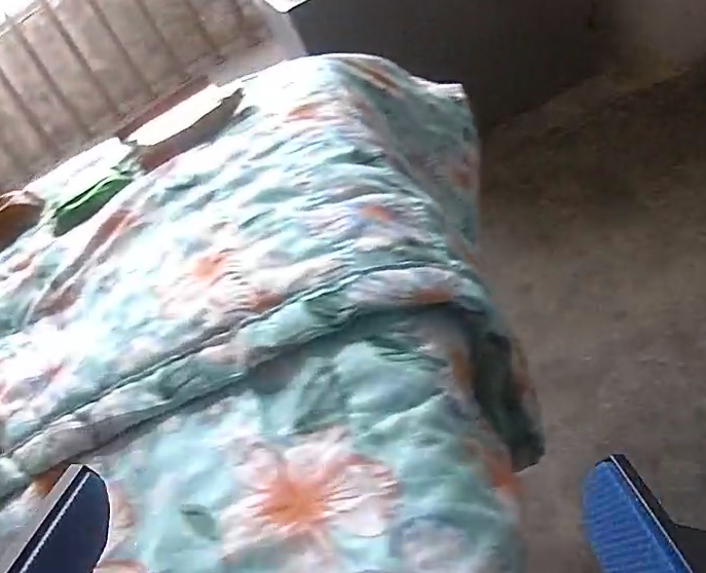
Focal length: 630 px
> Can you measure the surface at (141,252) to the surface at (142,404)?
122 millimeters
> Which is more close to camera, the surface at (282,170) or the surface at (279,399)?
the surface at (279,399)
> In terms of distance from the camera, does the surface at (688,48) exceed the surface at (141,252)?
yes
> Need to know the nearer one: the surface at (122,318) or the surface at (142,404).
the surface at (142,404)
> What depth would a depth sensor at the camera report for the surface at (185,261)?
339 millimeters
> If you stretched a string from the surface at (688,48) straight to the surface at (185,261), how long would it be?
1219 millimeters
